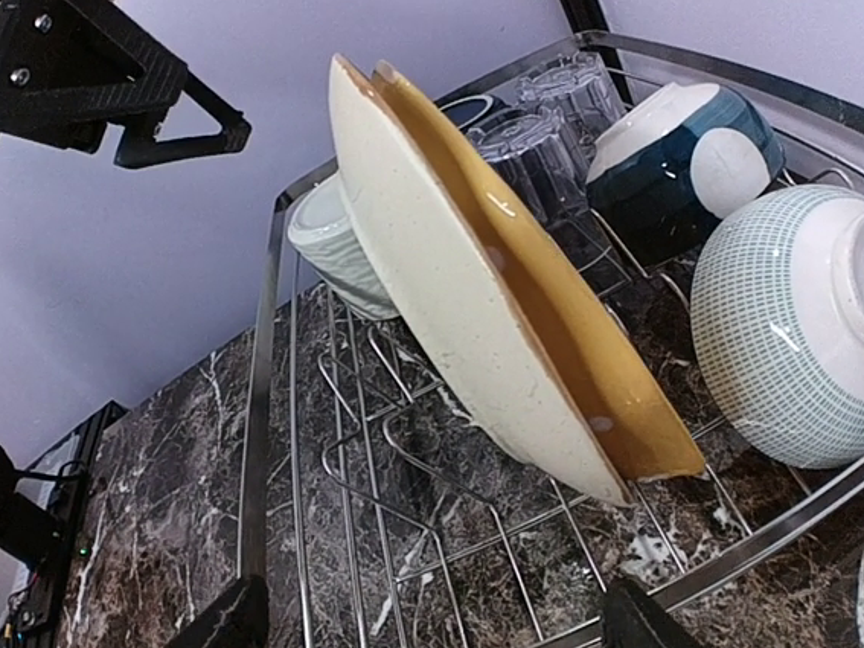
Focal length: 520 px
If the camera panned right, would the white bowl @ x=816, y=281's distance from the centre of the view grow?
no

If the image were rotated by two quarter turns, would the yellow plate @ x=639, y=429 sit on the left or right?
left

